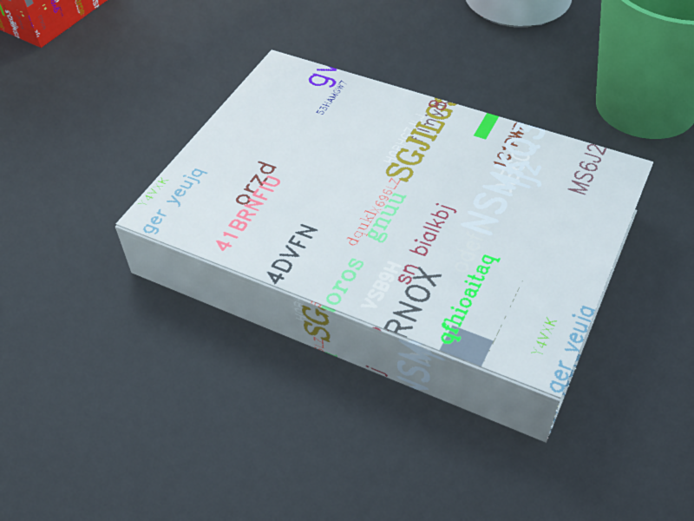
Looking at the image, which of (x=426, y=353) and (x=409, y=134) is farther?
(x=409, y=134)

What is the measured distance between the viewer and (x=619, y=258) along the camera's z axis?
416mm

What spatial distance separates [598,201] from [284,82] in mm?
174

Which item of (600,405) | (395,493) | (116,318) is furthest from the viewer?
(116,318)

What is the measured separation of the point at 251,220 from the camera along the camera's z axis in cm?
39.2

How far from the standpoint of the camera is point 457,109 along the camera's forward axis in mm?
437

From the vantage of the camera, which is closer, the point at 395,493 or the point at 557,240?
the point at 395,493

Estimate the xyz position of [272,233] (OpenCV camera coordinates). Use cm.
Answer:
(-3.4, -1.2, 38.6)

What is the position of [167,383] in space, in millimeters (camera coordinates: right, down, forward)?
(-79, 54, 378)

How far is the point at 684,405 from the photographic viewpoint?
363mm

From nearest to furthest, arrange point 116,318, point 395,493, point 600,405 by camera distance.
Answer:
point 395,493
point 600,405
point 116,318

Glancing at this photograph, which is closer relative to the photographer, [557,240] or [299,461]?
[299,461]

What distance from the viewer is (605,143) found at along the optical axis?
18.41 inches

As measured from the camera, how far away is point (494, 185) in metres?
0.402

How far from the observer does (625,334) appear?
38.7cm

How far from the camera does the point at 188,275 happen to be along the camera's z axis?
0.394m

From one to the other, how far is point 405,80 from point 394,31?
0.049 metres

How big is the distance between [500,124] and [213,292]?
0.540 ft

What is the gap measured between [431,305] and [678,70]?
18.4 cm

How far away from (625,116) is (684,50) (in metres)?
0.057

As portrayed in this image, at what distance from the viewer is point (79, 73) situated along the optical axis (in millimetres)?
521

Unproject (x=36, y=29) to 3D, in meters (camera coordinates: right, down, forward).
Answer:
(-0.192, -0.142, 0.528)

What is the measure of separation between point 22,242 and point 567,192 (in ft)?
0.888
